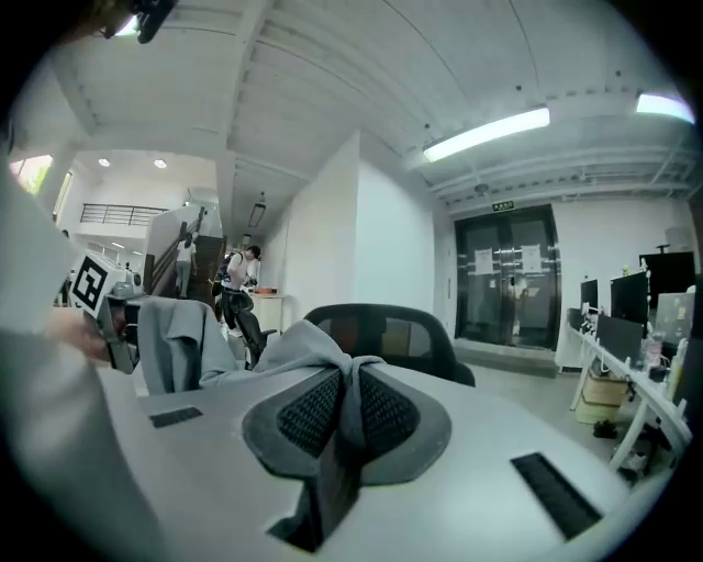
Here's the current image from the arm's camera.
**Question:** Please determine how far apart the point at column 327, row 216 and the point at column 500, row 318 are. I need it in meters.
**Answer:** 3.23 m

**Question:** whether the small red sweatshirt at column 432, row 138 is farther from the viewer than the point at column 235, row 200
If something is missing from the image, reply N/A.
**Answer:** N/A

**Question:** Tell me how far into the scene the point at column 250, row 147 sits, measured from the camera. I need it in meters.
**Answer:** 1.57 m

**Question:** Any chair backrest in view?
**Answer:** yes

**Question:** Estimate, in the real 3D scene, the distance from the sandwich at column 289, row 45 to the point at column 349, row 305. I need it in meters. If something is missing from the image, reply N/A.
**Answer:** N/A

